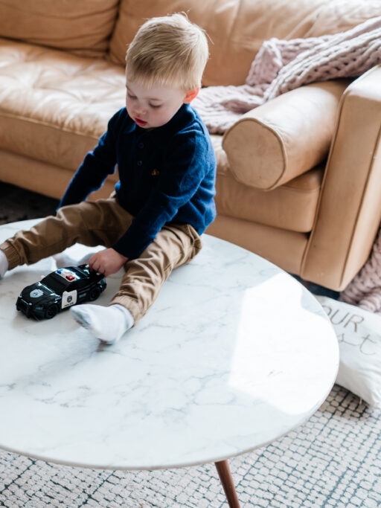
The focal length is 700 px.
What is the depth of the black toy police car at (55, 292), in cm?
122.0
